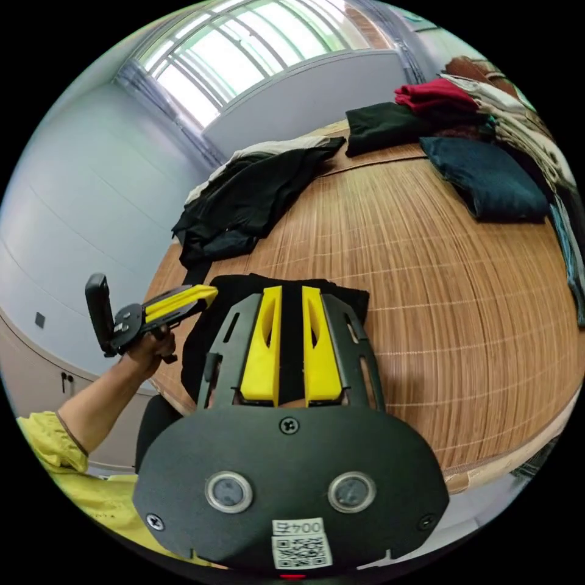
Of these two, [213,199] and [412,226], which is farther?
[213,199]

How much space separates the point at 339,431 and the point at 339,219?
0.453 m

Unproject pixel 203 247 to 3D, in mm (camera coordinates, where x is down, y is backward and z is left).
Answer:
(-210, -641, 383)

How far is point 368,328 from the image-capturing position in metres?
0.264

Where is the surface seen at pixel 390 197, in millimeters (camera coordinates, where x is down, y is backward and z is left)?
(-258, -356, -252)

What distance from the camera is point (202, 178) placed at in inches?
73.38

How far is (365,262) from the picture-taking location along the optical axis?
320mm

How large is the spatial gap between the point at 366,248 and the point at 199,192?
1251 mm

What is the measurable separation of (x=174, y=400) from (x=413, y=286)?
2.311 feet

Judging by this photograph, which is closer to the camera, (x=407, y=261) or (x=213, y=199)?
(x=407, y=261)

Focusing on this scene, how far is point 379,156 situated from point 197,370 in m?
0.883

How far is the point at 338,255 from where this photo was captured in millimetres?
362

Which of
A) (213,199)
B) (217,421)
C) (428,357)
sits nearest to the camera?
(217,421)

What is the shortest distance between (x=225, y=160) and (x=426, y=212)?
260.1 cm

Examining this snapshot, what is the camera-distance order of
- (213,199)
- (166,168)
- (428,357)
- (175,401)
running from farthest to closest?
(166,168), (213,199), (175,401), (428,357)

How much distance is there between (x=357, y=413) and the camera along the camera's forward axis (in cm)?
4.7

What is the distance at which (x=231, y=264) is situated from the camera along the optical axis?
550mm

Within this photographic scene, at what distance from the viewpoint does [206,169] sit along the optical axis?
6.146 ft

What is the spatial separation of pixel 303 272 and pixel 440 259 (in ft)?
0.951

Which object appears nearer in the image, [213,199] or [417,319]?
[417,319]

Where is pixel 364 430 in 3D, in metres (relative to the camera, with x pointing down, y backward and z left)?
(0.043, -0.042, -0.023)

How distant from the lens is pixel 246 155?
61.1 centimetres

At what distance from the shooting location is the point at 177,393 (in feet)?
1.340
